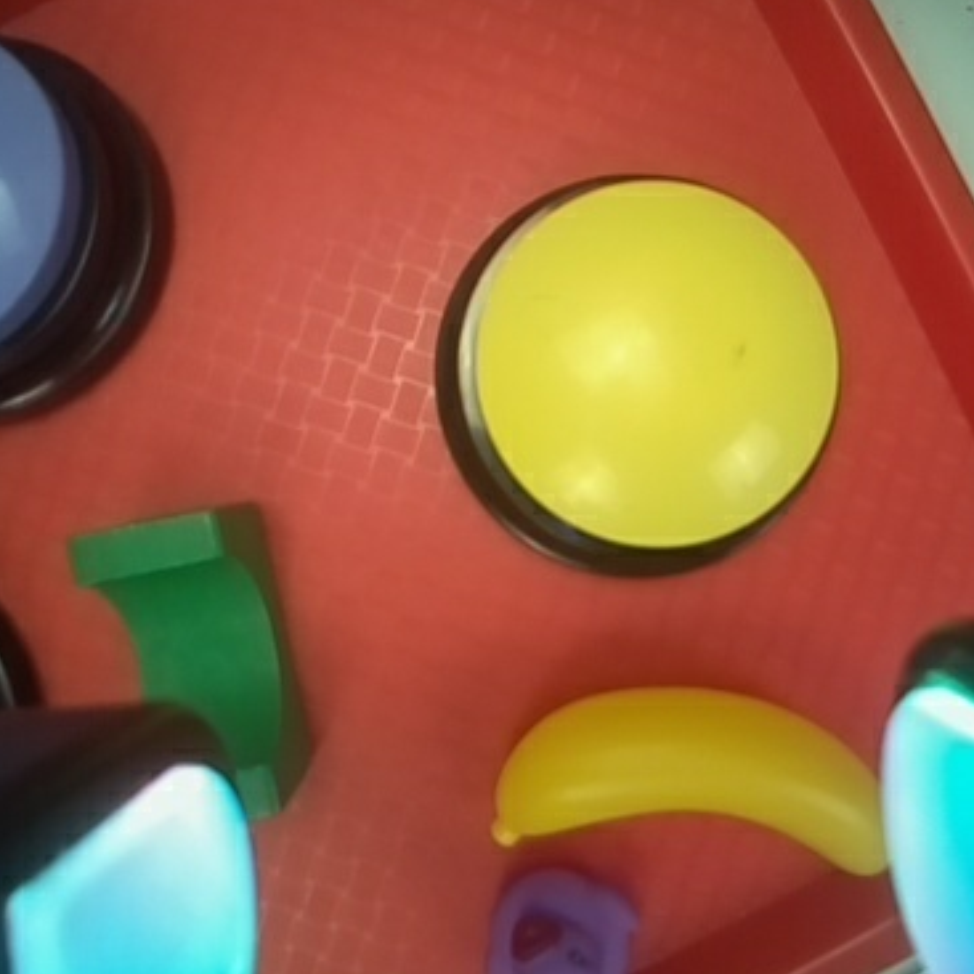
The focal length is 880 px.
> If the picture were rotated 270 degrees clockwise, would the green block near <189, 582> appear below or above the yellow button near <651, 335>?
below
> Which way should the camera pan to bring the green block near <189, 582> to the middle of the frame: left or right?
left
